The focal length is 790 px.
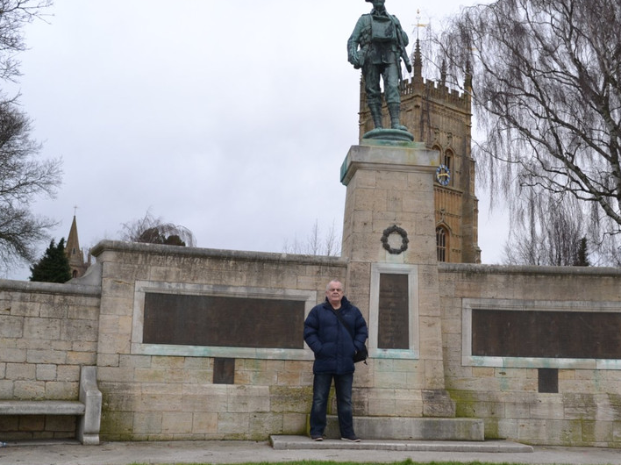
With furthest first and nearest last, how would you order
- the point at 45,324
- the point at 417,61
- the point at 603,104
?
the point at 417,61, the point at 603,104, the point at 45,324

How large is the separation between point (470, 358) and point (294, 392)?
2.53 metres

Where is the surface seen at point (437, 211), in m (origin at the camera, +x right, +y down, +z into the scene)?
(11.25, -1.82, 69.73)

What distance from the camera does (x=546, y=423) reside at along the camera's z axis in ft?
35.7

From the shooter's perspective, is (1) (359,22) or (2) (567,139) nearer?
(1) (359,22)

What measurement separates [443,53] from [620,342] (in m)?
12.1

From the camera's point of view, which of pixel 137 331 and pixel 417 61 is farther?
pixel 417 61

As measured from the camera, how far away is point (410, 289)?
11.0m

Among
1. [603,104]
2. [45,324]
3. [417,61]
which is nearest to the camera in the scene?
[45,324]

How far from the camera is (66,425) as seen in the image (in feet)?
33.0

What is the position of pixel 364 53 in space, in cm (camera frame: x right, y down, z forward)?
(80, -262, 1168)

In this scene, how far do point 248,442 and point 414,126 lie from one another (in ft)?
184

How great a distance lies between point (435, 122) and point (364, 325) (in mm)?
57013

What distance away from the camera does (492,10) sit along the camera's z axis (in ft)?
68.8

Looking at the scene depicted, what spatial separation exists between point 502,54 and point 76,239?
191ft

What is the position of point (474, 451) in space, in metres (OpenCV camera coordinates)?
(2.02, 2.70, 9.60)

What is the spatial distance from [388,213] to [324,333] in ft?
7.68

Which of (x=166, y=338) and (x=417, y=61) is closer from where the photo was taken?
(x=166, y=338)

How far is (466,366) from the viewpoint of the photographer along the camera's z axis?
11026 mm

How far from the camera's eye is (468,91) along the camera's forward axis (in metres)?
21.5

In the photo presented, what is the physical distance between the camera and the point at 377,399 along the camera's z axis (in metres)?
10.5

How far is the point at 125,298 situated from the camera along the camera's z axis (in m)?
10.5

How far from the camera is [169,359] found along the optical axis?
34.5ft
